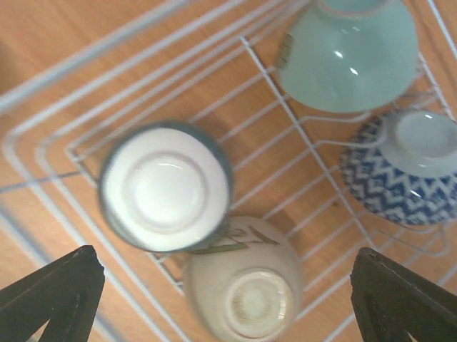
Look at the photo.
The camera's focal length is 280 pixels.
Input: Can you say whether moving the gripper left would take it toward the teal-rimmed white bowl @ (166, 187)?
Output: yes
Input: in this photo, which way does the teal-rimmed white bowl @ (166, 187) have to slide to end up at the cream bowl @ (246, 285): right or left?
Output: right
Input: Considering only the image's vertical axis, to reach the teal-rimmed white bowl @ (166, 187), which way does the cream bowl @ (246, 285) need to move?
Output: up
